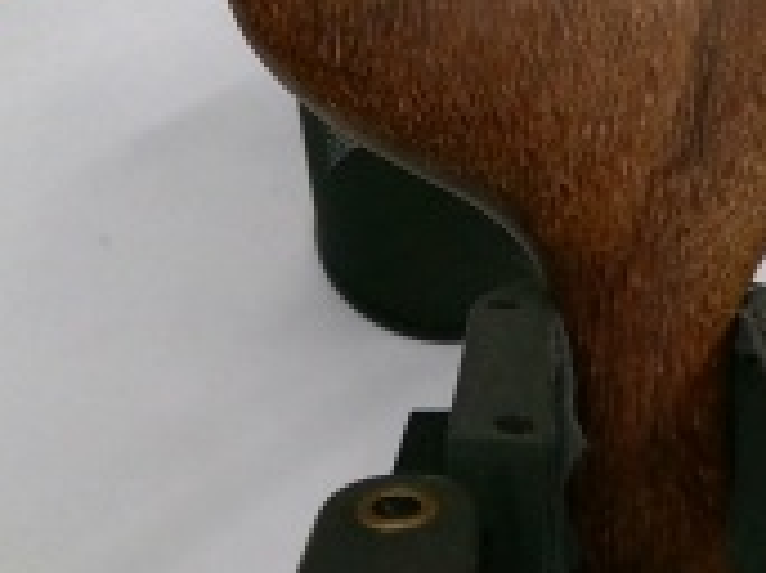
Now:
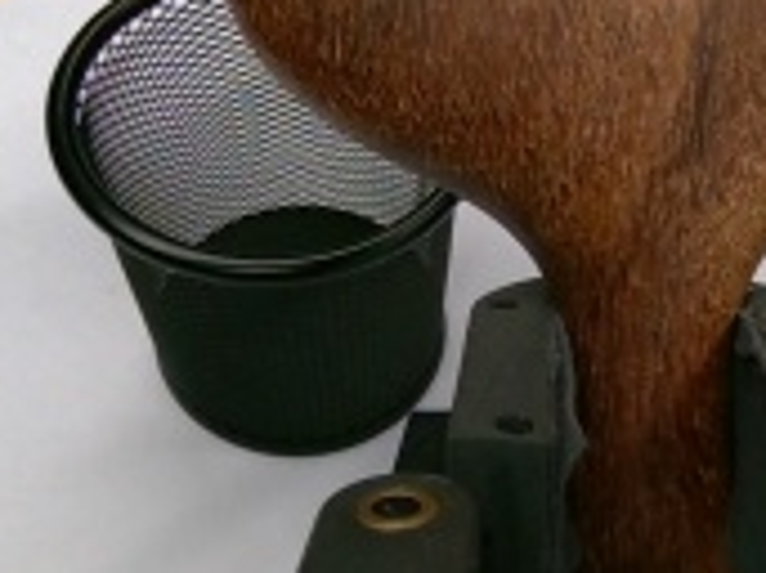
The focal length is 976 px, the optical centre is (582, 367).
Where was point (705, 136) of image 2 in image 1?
moved
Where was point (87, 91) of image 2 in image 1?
out of view
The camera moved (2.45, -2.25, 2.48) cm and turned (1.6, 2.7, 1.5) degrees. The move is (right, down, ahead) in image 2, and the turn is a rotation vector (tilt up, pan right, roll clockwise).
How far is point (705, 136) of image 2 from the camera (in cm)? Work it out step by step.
Match in image 1: it moved, so can't triangulate
Estimated depth ≈ 8.7 cm
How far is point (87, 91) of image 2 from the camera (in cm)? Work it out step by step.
Match in image 1: out of view, so can't triangulate
Estimated depth ≈ 20.6 cm
